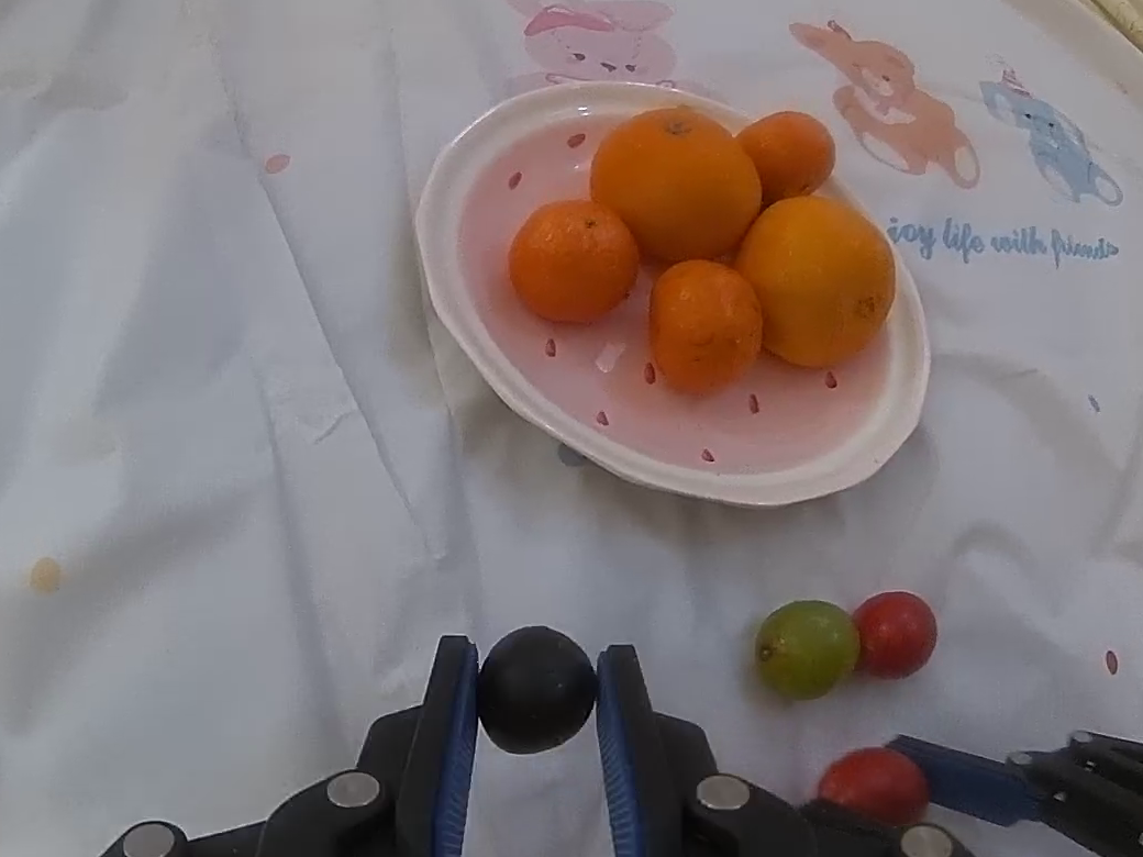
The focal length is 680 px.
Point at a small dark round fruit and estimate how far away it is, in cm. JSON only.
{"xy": [539, 681], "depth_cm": 11.5}
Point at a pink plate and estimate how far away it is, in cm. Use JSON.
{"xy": [789, 434], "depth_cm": 22.9}
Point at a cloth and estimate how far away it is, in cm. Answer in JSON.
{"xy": [154, 483], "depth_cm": 17.1}
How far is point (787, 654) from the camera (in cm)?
18.6
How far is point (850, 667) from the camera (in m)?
0.190
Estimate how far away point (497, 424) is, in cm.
20.8
